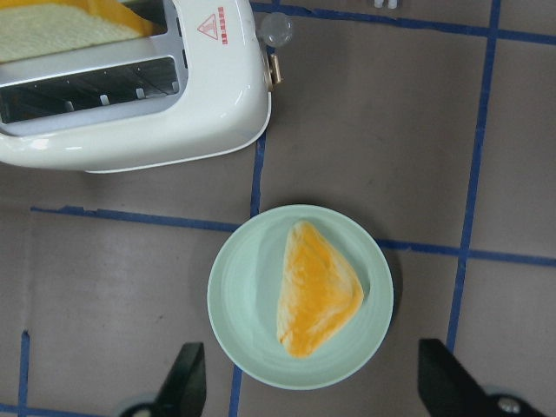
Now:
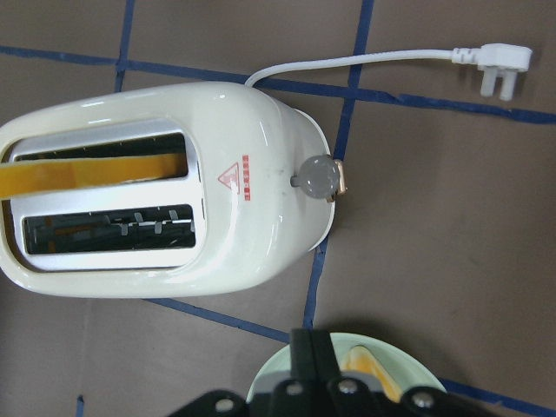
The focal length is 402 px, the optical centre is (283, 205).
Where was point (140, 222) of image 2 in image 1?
[119, 91]
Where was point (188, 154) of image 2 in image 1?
[167, 13]
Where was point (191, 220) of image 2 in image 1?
[172, 75]
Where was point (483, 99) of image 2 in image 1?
[376, 10]
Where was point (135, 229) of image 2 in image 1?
[111, 97]
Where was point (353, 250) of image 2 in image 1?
[287, 142]
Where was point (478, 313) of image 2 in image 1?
[388, 179]
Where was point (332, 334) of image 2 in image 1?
[280, 210]
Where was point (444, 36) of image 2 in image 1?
out of view
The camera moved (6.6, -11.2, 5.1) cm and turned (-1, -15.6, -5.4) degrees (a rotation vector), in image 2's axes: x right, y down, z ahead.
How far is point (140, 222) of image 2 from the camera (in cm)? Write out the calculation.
Match in image 1: (119, 91)
Lens distortion: small
Corrected for the turn = (119, 91) rotated by (1, 15.6, 5.4) degrees = (247, 82)
Shift in y = 82 - 222 = -140 px
Pixels from centre = 82 - 205 = -123 px
Depth = (focal length * move down - pixels from centre * move ahead) / shift = (402 * (-11.2) - (-123) * 5.1) / (-140) = (-4502.4 - (-627.3)) / (-140) = -3875.1 / (-140) = 27.7 cm
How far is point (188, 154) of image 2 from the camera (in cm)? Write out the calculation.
Match in image 1: (167, 13)
Lens distortion: small
Corrected for the turn = (167, 13) rotated by (1, 15.6, 5.4) degrees = (297, 6)
Shift in y = 6 - 154 = -148 px
Pixels from centre = 6 - 205 = -199 px
Depth = (focal length * move down - pixels from centre * move ahead) / shift = (402 * (-11.2) - (-199) * 5.1) / (-148) = (-4502.4 - (-1014.9)) / (-148) = -3487.5 / (-148) = 23.6 cm
